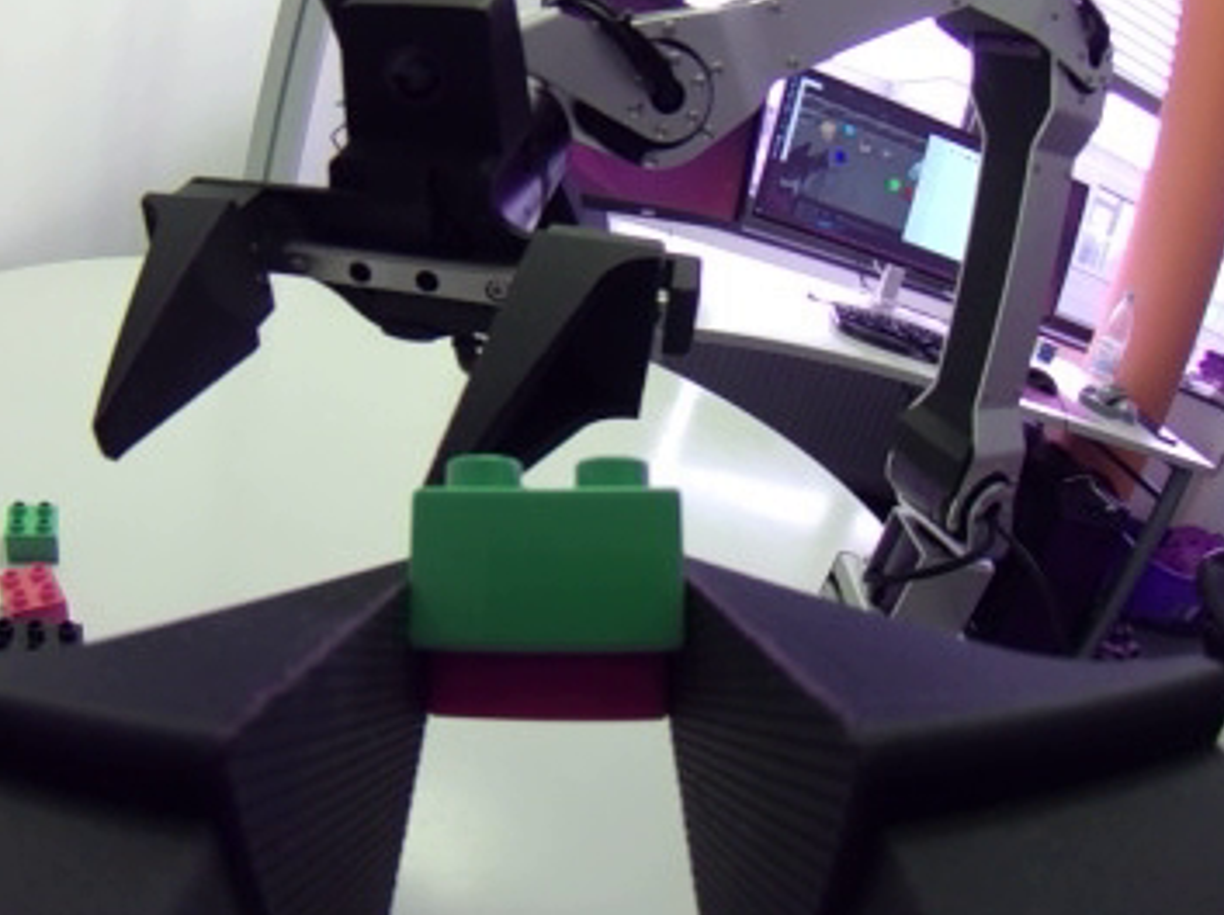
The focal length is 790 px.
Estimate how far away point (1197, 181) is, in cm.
148.4
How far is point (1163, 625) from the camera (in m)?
1.752
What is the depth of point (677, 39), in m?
0.290
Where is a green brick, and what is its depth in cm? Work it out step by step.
Pixel: (546, 563)
Opposite edges: (414, 552), (681, 552)
Span in the image = 681 - 414 = 267 px
Physical span ≈ 3.3 cm
Distance = focal length · physical span / span in the image = 790 · 3.3 / 267 = 9.8 cm
